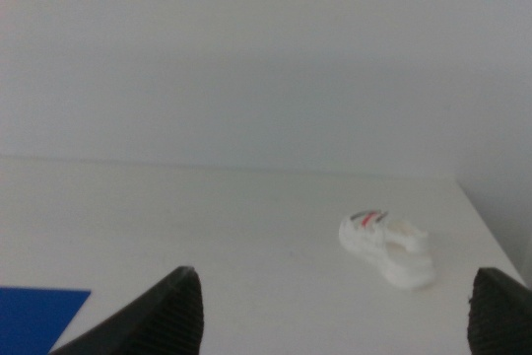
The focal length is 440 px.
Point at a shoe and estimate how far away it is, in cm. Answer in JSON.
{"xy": [387, 248], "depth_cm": 43.5}
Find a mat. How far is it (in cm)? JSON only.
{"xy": [40, 316], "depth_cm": 36.0}
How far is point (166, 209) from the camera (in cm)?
54.0
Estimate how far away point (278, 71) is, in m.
0.60
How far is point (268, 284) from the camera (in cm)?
41.4
